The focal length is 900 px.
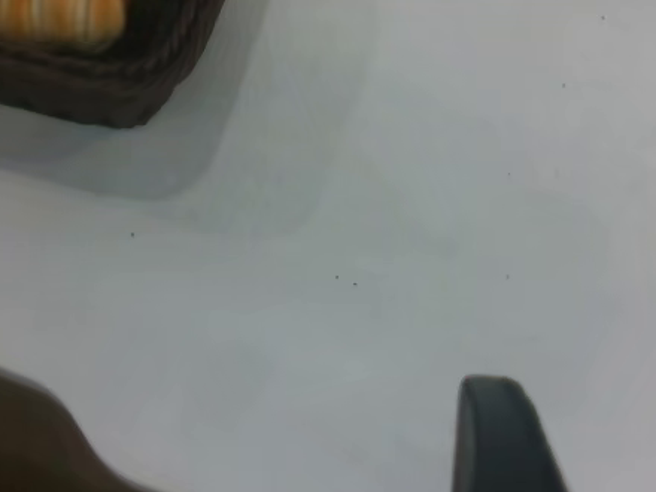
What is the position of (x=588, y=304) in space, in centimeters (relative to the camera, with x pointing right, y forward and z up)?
(13.1, 47.2, -3.0)

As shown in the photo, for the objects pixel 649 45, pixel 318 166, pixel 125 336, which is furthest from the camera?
pixel 649 45

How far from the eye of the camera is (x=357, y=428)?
433 millimetres

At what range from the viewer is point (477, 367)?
452mm

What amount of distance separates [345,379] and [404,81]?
181 mm

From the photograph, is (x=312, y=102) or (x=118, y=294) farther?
(x=312, y=102)

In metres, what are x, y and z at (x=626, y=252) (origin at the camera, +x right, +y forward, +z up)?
(0.156, 0.486, -0.003)

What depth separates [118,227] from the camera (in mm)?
465

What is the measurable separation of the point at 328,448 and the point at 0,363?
0.529 feet

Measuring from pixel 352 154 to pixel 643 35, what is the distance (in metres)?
0.20

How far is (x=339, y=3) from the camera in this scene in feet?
1.77

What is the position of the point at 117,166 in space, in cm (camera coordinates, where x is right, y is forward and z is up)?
(-11.3, 48.0, 4.3)

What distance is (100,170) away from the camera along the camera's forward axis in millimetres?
478

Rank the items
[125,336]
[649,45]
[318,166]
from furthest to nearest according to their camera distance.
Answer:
[649,45]
[318,166]
[125,336]

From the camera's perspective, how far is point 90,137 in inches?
19.13

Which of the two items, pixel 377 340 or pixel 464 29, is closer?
pixel 377 340

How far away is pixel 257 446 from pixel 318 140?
0.560 ft

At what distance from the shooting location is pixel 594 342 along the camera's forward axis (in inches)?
18.24

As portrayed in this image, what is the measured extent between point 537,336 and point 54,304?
0.24 metres

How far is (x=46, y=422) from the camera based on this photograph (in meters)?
0.43

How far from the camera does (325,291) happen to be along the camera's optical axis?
0.46 m

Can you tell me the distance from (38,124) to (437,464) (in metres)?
0.27

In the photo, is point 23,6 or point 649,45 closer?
point 23,6
